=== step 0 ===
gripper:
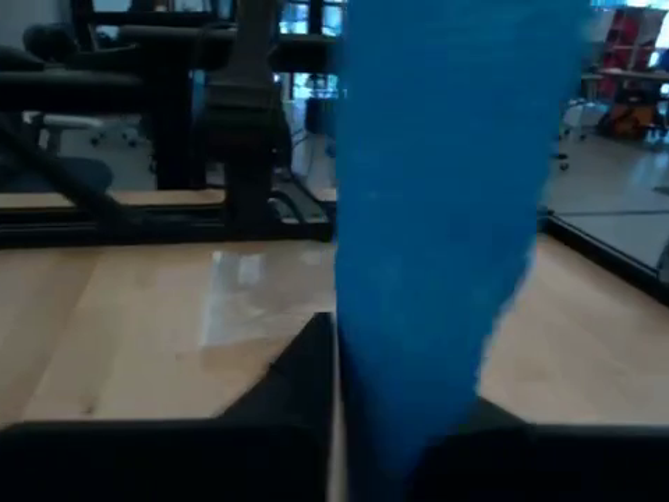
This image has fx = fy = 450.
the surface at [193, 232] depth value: 48 cm
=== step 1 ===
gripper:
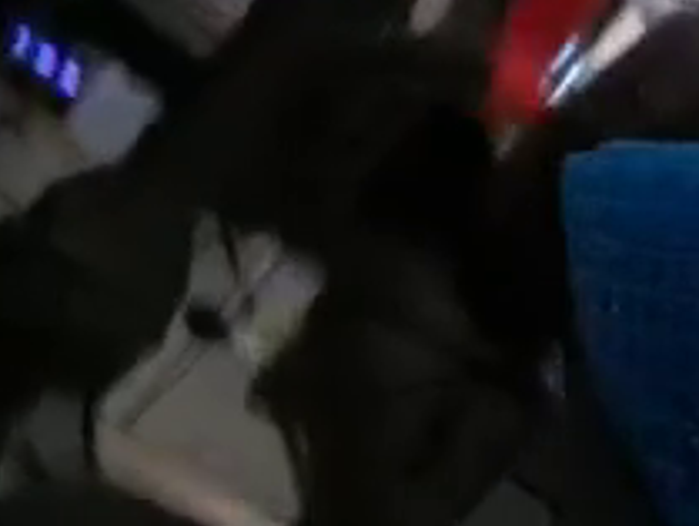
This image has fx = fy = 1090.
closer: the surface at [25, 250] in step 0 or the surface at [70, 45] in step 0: the surface at [25, 250] in step 0
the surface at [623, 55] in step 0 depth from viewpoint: 498 cm
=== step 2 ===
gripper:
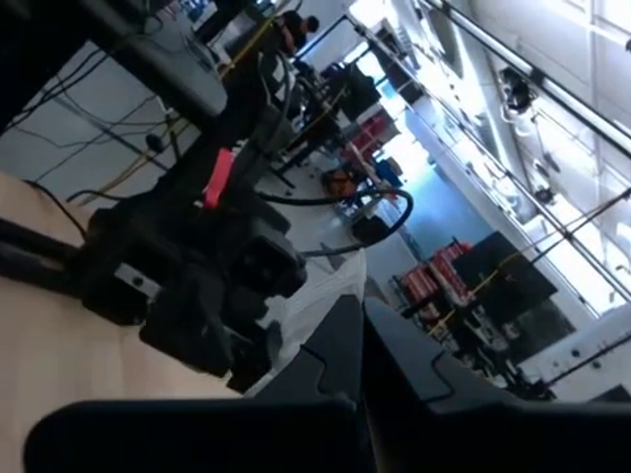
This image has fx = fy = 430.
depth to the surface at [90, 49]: 78 cm
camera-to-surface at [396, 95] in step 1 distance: 25 cm
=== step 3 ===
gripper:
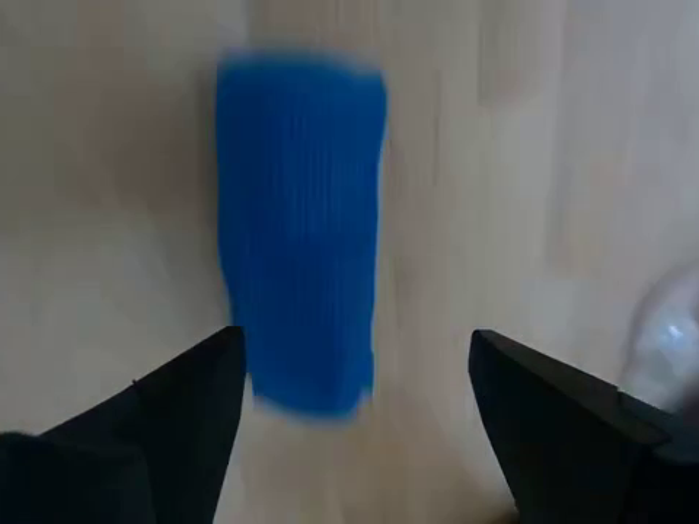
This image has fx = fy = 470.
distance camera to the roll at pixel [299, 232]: 13 cm
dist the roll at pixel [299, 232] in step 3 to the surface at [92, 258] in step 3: 7 cm
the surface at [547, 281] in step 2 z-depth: 257 cm
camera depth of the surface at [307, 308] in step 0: 38 cm
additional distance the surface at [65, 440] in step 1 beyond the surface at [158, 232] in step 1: 8 cm
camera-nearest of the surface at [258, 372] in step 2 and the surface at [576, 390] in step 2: the surface at [258, 372] in step 2
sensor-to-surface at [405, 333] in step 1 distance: 22 cm
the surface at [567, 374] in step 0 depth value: 33 cm
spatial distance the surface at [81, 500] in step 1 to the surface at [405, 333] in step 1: 9 cm
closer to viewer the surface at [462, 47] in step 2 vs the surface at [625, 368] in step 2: the surface at [625, 368] in step 2
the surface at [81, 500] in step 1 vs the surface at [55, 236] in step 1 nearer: the surface at [81, 500] in step 1
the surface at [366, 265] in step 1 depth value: 24 cm
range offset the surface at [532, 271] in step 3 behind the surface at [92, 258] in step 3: 10 cm
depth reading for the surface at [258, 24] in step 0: 46 cm
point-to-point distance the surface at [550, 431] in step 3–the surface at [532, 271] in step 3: 18 cm
